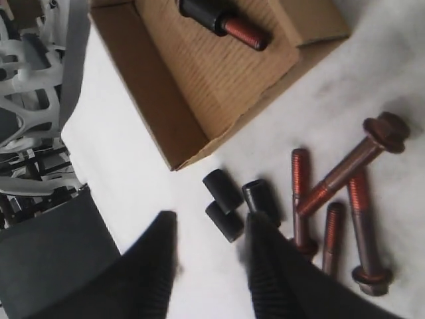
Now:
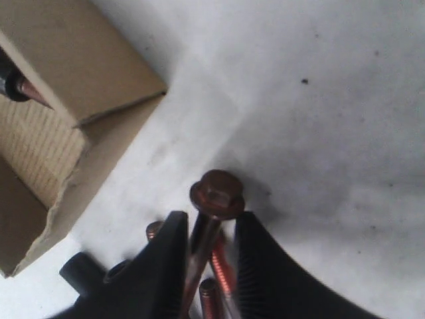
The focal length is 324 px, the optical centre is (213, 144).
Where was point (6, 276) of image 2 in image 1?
[171, 169]
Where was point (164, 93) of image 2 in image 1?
[347, 37]
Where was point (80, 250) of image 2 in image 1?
[219, 168]
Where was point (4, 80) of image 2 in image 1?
[215, 19]
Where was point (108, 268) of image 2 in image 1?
[241, 185]
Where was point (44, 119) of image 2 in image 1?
[227, 54]
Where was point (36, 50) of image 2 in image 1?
out of view
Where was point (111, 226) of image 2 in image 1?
[255, 149]
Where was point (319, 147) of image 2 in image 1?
out of view
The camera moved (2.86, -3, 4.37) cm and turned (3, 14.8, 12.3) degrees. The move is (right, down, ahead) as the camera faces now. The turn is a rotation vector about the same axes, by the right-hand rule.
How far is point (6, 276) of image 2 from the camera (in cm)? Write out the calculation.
Match in image 1: (171, 169)
Lens distortion: small
Corrected for the turn = (171, 169) rotated by (-3, -14.8, -12.3) degrees = (90, 207)
Disparity in x = 90 - 6 = 84 px
Pixels from centre = 90 - 213 = -123 px
Depth = (focal length * move right - pixels from centre * move ahead) / disparity = (324 * 2.86 - (-123) * 4.37) / 84 = (926.64 - (-537.51)) / 84 = 1464.15 / 84 = 17.4 cm
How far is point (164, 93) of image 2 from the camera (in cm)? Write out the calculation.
Match in image 1: (347, 37)
Lens distortion: small
Corrected for the turn = (347, 37) rotated by (-3, -14.8, -12.3) degrees = (234, 46)
Disparity in x = 234 - 164 = 70 px
Pixels from centre = 234 - 213 = 21 px
Depth = (focal length * move right - pixels from centre * move ahead) / disparity = (324 * 2.86 - 21 * 4.37) / 70 = (926.64 - 91.77) / 70 = 834.87 / 70 = 11.9 cm
